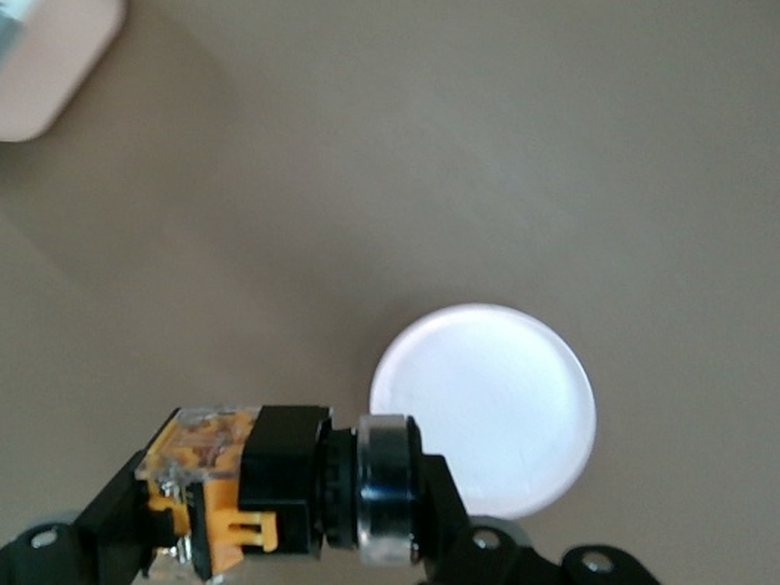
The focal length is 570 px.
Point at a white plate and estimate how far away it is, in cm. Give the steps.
Position in the image: (496, 392)
Opposite edges: (415, 322), (571, 483)
Apparent size = sqrt((571 - 415)**2 + (483 - 322)**2) = 224 px
Physical size ~ 18.8 cm
Depth = focal length * physical size / apparent size = 570 * 18.8 / 224 = 47.8 cm
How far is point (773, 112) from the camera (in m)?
0.441
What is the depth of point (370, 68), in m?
0.495
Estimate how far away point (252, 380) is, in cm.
53.9
